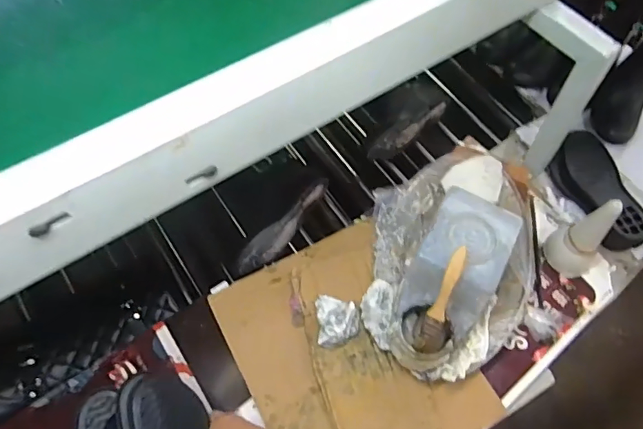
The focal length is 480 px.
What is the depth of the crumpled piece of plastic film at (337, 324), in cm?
60.4
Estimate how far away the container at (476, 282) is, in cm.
58.2
